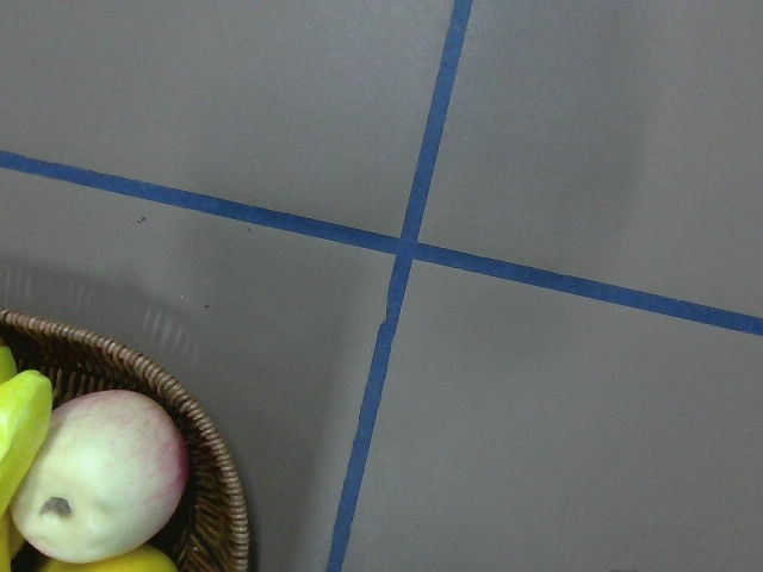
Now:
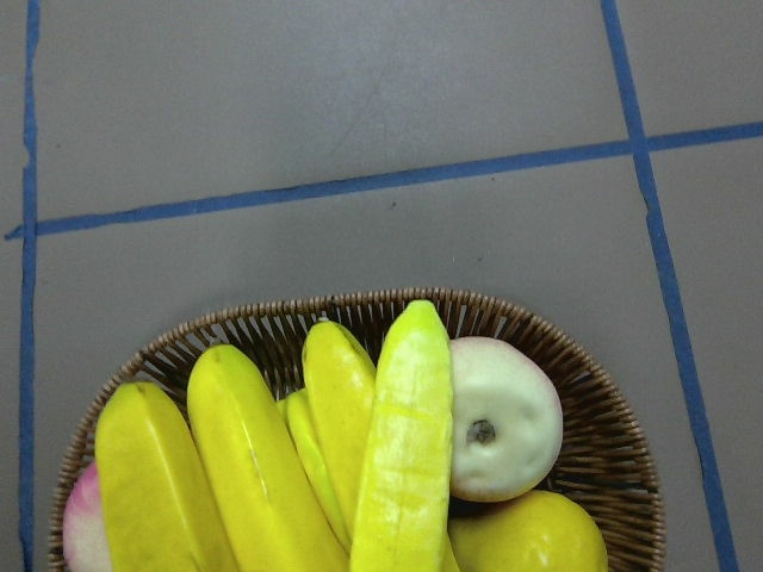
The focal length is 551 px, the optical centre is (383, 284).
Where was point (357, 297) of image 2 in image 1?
[28, 323]
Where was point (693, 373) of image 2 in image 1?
[358, 483]
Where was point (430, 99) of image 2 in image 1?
[218, 118]
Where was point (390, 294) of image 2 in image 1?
[59, 331]
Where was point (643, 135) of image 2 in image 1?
[415, 239]
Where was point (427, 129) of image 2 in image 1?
[203, 150]
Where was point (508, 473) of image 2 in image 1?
[70, 549]
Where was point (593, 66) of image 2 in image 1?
[398, 143]
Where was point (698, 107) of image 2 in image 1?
[483, 230]
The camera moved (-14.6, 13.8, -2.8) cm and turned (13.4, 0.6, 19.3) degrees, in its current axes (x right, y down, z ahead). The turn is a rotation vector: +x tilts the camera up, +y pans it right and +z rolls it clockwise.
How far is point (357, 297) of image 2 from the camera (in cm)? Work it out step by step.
Same point in image 1: (28, 323)
Lens distortion: small
With the camera's turn undone = (28, 323) rotated by (-13.4, -0.6, -19.3) degrees = (52, 584)
Disparity in x = 52 - 357 = -305 px
Pixels from centre = 52 - 383 = -331 px
Depth = (focal length * move right - pixels from centre * move ahead) / disparity = (551 * (-14.6) - (-331) * (-2.8)) / (-305) = (-8044.6 - 926.8) / (-305) = -8971.4 / (-305) = 29.4 cm
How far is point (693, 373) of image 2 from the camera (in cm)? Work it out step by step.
Same point in image 1: (358, 483)
Lens distortion: small
With the camera's turn undone = (358, 483) rotated by (-13.4, -0.6, -19.3) degrees = (448, 640)
Disparity in y = 640 - 373 = 267 px
Pixels from centre = 640 - 284 = 356 px
Depth = (focal length * move down - pixels from centre * move ahead) / disparity = (551 * 13.8 - 356 * (-2.8)) / 267 = (7603.8 - (-996.8)) / 267 = 8600.6 / 267 = 32.2 cm
